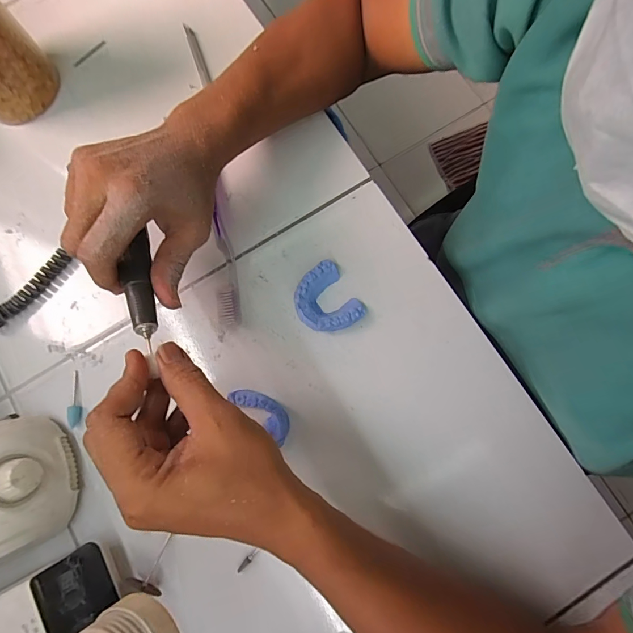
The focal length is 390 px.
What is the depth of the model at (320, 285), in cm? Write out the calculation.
Opposite edges: (310, 269), (349, 327)
Actual size ≈ 6.4 cm
Size in pixels = sqrt((349 - 310)^2 + (327 - 269)^2) = 70 px
Distance from the camera = focal length * actual size / size in pixels = 390 * 6.4 / 70 = 35.7 cm
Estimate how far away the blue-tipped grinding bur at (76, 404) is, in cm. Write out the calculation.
Opposite edges: (75, 370), (75, 428)
Actual size ≈ 5.3 cm
Size in pixels = 428 - 370 = 58 px
Distance from the camera = focal length * actual size / size in pixels = 390 * 5.3 / 58 = 35.6 cm
